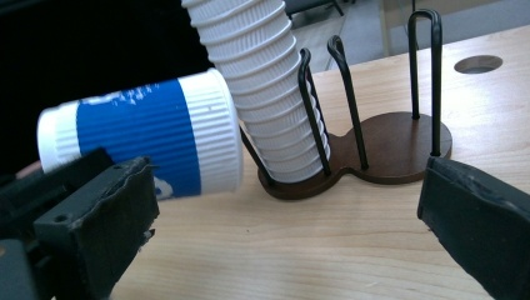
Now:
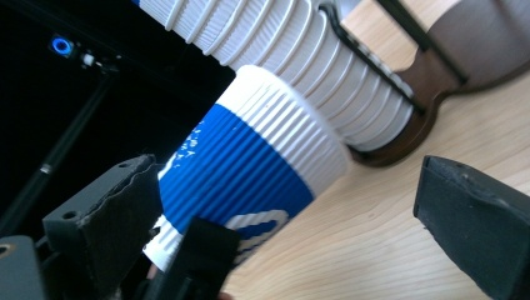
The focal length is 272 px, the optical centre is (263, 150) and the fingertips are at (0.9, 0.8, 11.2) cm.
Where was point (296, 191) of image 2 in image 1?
[190, 179]
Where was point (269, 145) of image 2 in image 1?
[192, 135]
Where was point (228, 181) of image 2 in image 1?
[145, 140]
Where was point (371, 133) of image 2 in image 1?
[284, 167]
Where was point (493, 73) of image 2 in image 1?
[384, 172]
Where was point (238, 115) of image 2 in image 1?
[185, 99]
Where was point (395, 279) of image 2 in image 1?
[235, 286]
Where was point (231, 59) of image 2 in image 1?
[209, 42]
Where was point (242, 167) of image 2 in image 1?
[163, 137]
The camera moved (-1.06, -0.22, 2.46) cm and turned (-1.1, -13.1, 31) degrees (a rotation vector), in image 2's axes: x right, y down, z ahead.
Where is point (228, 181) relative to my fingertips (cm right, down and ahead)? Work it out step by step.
Match in image 1: (145, 140)
Lens distortion: small
With the camera's turn undone = (145, 140) rotated by (1.1, 13.1, -31) degrees = (220, 178)
Disparity in x = 220 - 228 = -8 px, too small to triangulate
Depth by eye ≈ 11.3 cm
Right of the camera = (x - centre x) × depth / focal length = (228 - 263) × 11.3 / 272 = -1.5 cm
Down from the camera = (y - centre y) × depth / focal length = (181 - 150) × 11.3 / 272 = 1.3 cm
Offset = (right, down, depth) - fingertips = (-1.5, 1.3, 11.3) - (0.9, 0.8, 11.2) = (-2.4, 0.5, 0.1) cm
Is that point where the fingertips would close? maybe
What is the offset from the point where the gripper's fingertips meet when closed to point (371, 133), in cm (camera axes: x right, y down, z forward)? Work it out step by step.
Match in image 1: (284, 167)
Lens distortion: small
With the camera's turn undone = (284, 167) rotated by (1.1, 13.1, -31) degrees = (350, 132)
Disparity in x = 350 - 371 = -21 px
Pixels from centre = 350 - 263 = 87 px
Depth = (focal length × move right - pixels from centre × move ahead) / disparity = (272 × (-1.06) - 87 × 2.46) / (-21) = (-288.32 - 214.02) / (-21) = -502.34 / (-21) = 23.9 cm
Right of the camera = (x - centre x) × depth / focal length = (371 - 263) × 23.9 / 272 = 9.5 cm
Down from the camera = (y - centre y) × depth / focal length = (133 - 150) × 23.9 / 272 = -1.5 cm
Offset = (right, down, depth) - fingertips = (9.5, -1.5, 23.9) - (0.9, 0.8, 11.2) = (8.6, -2.3, 12.7) cm
Is that point where the fingertips would close? no
